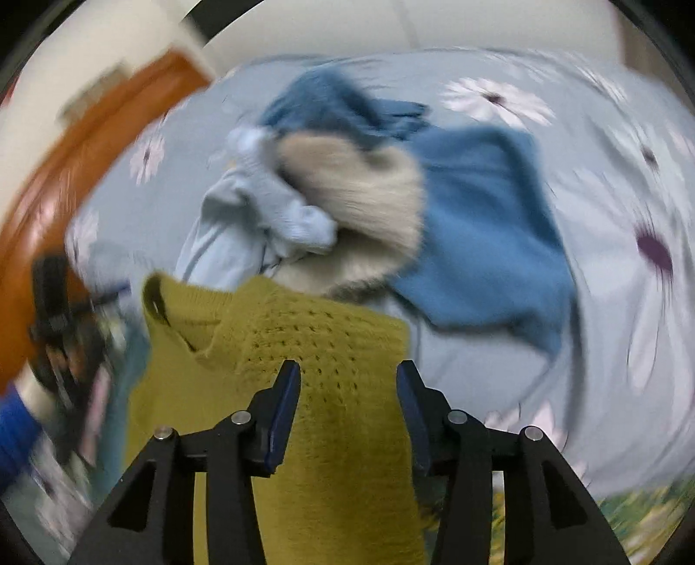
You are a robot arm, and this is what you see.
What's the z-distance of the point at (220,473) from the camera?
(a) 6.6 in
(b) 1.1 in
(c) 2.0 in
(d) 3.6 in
c

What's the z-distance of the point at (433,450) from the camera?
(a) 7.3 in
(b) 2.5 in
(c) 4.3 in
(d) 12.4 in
b

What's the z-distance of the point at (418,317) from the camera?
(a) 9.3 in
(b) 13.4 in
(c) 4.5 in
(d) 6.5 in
d

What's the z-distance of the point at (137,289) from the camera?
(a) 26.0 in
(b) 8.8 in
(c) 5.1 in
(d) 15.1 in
d

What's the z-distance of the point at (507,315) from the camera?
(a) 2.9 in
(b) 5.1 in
b

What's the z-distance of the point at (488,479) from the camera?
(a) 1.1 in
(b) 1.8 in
b

